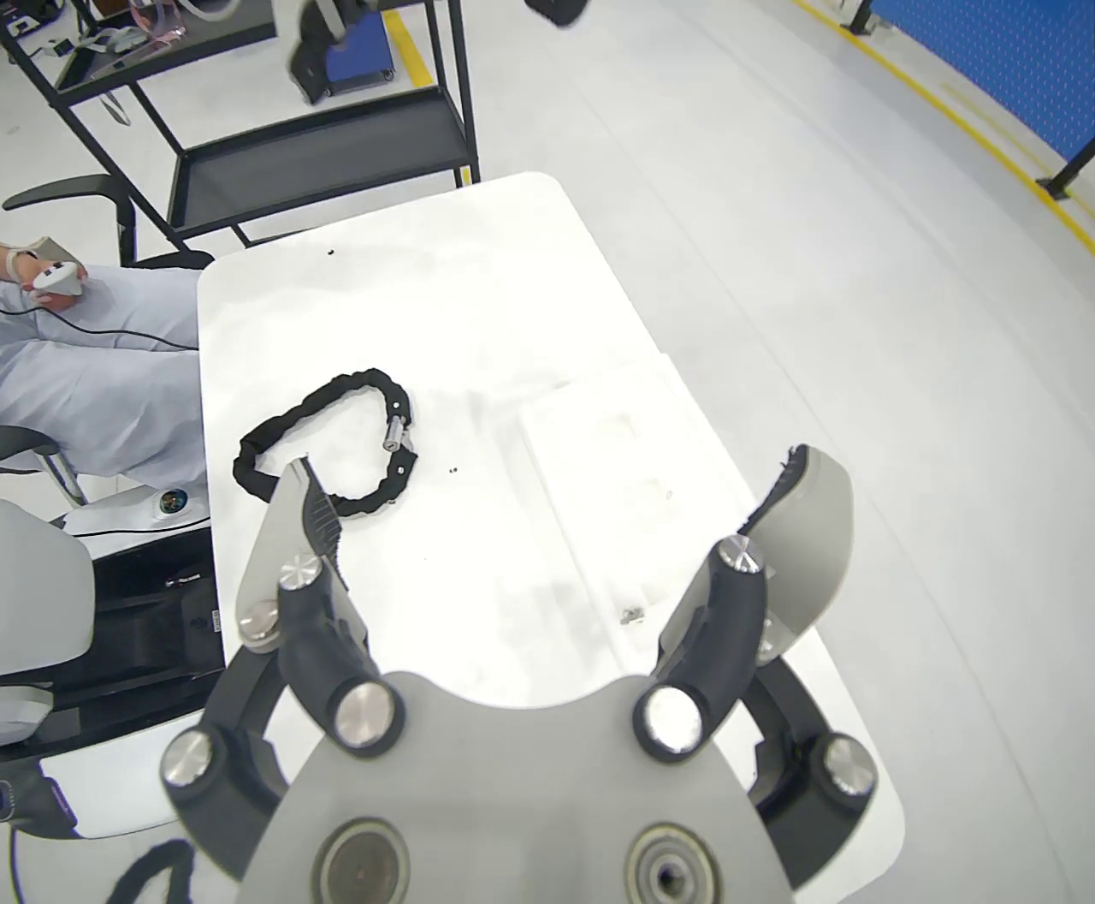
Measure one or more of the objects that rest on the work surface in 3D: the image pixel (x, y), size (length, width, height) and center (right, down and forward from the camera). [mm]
- black chain lock: [396, 441]; [210, 169, 38]; [-264, -5, 476] mm

